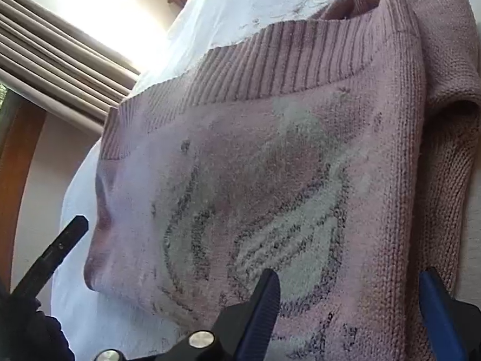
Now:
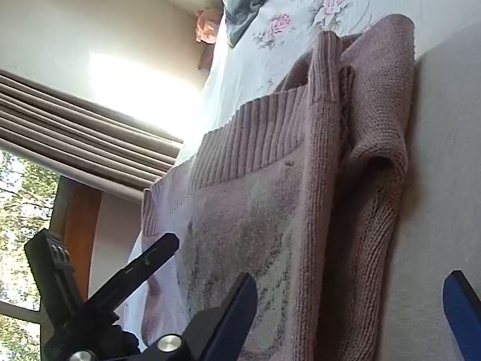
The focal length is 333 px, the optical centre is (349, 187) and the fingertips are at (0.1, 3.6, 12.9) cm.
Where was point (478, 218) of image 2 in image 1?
out of view
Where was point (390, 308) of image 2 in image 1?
[469, 255]
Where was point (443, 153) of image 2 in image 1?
out of view
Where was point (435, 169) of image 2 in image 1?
out of view
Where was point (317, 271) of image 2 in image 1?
[411, 205]
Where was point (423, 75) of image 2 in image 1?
out of view
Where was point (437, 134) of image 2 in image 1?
out of view
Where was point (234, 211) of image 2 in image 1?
[257, 132]
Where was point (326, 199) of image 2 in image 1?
[419, 130]
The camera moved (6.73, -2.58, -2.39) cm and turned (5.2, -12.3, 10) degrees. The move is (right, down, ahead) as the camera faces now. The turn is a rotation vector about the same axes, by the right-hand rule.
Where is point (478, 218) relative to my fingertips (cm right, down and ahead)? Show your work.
Match in image 1: out of view, so can't triangulate
Depth ≈ 13.4 cm
Right of the camera ≈ 5.5 cm
Down from the camera ≈ 1.3 cm
Offset = (right, down, depth) − fingertips = (5.5, 1.3, 13.4) − (0.1, 3.6, 12.9) = (5.4, -2.3, 0.5) cm
Between the fingers? no
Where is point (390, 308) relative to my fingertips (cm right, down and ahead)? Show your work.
Match in image 1: (469, 255)
Lens distortion: small
Without the rotation = (469, 255) rotated by (-5.2, 12.3, -10) degrees = (576, 265)
Parallax in x = 576 − 390 = 186 px
Pixels from centre = 576 − 349 = 227 px
Depth = (focal length × move right − pixels from centre × move ahead) ÷ parallax = (333 × 6.73 − 227 × (-2.39)) ÷ 186 = (2241.09 − (-542.53)) ÷ 186 = 2783.62 ÷ 186 = 15.0 cm
Right of the camera ≈ 2.0 cm
Down from the camera ≈ 5.7 cm
Offset = (right, down, depth) − fingertips = (2.0, 5.7, 15.0) − (0.1, 3.6, 12.9) = (1.9, 2.1, 2.1) cm
Between the fingers? no
